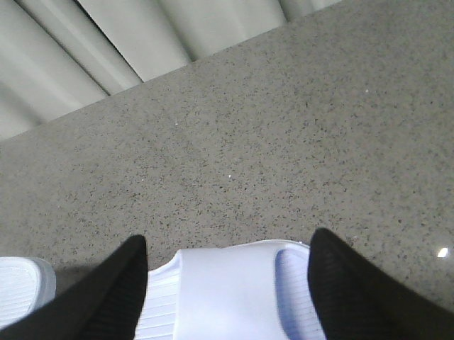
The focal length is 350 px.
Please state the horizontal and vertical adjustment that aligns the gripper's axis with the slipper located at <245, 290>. The gripper should go 0.5 in to the right and 4.5 in down.
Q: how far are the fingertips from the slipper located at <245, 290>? 6.4 in in a straight line.
